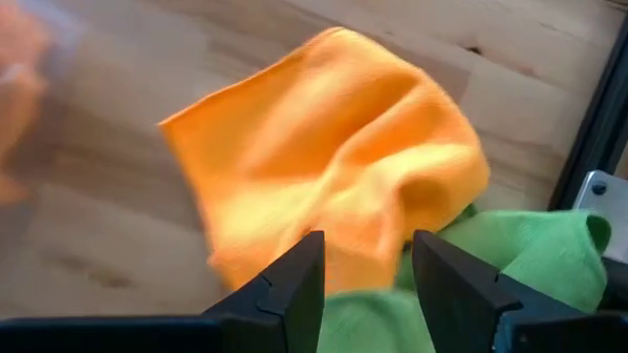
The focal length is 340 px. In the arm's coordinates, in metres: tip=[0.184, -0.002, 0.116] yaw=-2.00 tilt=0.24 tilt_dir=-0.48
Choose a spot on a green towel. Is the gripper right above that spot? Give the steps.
Green towel: pixel (543, 247)
Going straight down, the gripper lands at: (358, 201)
Error right in the image ~ 0.100 m
Error up in the image ~ -0.021 m
Image right, in the arm's axes = (cos(yaw), sin(yaw)) = (cos(-2.00), sin(-2.00)) = (-0.416, -0.909)
Image up, in the arm's axes = (-sin(yaw), cos(yaw)) = (0.909, -0.416)
Move = error right * image right + error up * image up = 0.100 * (-0.416, -0.909) + (-0.021) * (0.909, -0.416) = (-0.061, -0.082) m
Target = tip + move = (0.184, -0.002) + (-0.061, -0.082) = (0.123, -0.084) m
Distance to move = sqrt((-0.061)**2 + (-0.082)**2) = 0.102 m
Lined up (within 0.02 m)? 0.102 >= 0.02, so no
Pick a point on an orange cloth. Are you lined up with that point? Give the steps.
Orange cloth: pixel (329, 147)
Going straight down, the gripper lands at: (358, 201)
Error right in the image ~ -0.017 m
Error up in the image ~ 0.031 m
Image right, in the arm's axes = (cos(yaw), sin(yaw)) = (cos(-2.00), sin(-2.00)) = (-0.416, -0.909)
Image up, in the arm's axes = (-sin(yaw), cos(yaw)) = (0.909, -0.416)
Move = error right * image right + error up * image up = -0.017 * (-0.416, -0.909) + 0.031 * (0.909, -0.416) = (0.035, 0.003) m
Target = tip + move = (0.184, -0.002) + (0.035, 0.003) = (0.219, 0.001) m
Distance to move = sqrt(0.035**2 + 0.003**2) = 0.035 m
Lined up (within 0.02 m)? 0.035 >= 0.02, so no
